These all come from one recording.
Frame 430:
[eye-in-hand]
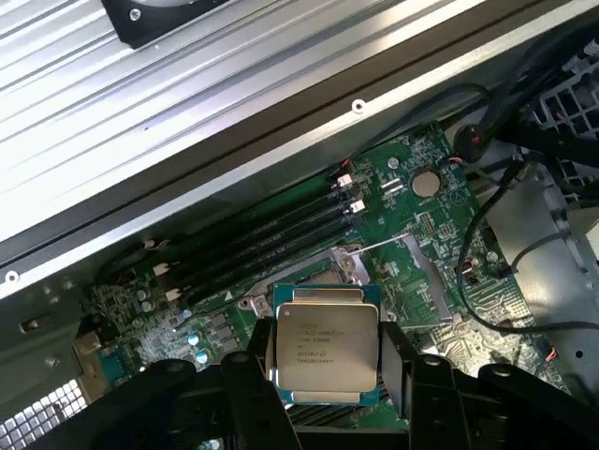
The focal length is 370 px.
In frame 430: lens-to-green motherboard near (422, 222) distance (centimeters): 27.4
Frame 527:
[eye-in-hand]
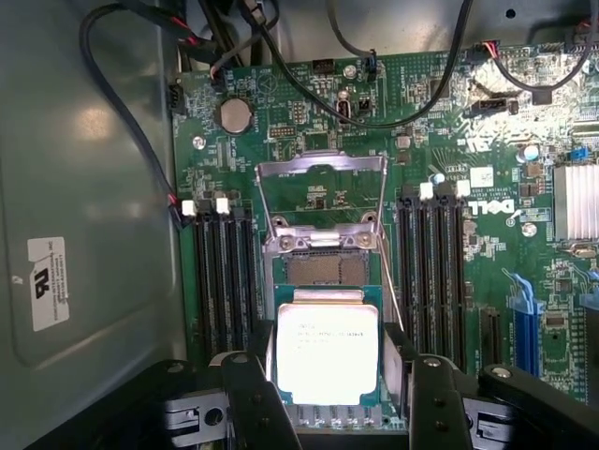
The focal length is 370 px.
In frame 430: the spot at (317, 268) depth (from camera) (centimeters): 27.5
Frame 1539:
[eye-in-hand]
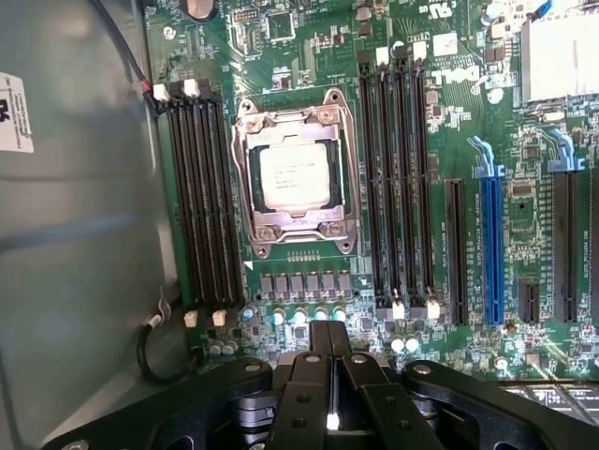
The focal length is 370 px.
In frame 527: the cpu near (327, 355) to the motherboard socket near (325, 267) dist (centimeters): 8.5
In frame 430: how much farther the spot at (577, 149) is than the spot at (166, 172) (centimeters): 10.2
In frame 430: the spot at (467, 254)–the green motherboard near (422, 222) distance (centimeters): 4.1
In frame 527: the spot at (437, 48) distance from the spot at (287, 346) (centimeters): 20.2
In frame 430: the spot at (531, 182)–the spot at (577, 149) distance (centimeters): 5.7
